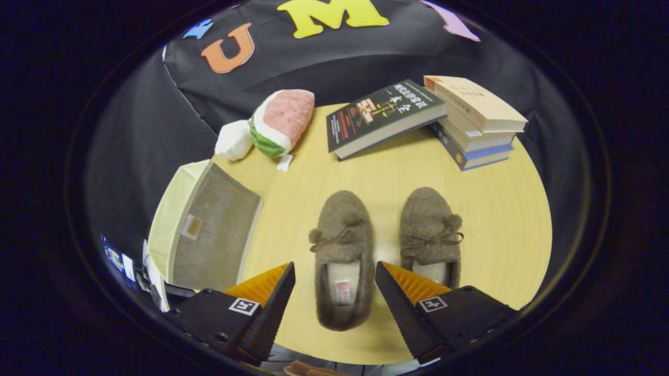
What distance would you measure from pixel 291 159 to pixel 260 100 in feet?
1.738

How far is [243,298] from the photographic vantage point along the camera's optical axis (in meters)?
0.067

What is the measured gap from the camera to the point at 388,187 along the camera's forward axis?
305 millimetres

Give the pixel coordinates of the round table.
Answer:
(486, 219)

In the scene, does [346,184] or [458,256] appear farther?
[346,184]

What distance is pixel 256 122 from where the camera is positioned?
360mm

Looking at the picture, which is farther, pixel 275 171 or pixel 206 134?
pixel 206 134

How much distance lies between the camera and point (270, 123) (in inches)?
13.96

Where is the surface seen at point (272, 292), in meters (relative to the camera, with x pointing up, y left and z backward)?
(-0.075, 0.043, -0.082)

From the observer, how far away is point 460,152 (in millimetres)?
265

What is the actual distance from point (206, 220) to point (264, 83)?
69.9cm

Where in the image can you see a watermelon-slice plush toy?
(279, 123)

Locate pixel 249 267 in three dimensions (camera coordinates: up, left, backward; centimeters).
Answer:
(-18.2, 18.5, -27.6)

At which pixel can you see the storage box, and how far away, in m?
(204, 230), 0.206 m

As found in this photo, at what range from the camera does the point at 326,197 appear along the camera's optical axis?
326mm

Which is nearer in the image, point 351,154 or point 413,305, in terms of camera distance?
point 413,305

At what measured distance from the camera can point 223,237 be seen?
0.249 m

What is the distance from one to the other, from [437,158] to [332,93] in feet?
1.710

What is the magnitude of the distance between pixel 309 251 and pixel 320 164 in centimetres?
22.3

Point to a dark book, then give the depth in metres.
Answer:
(381, 117), 0.308 metres

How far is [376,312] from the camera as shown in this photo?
17.6cm
